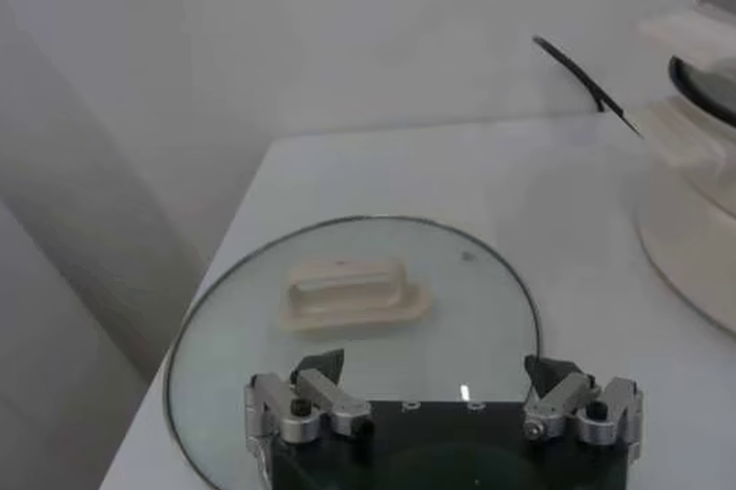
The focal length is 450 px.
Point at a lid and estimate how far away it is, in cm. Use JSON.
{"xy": [439, 335], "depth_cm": 33.3}
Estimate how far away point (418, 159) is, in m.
0.53
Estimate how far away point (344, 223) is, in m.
0.44
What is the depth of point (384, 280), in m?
0.31
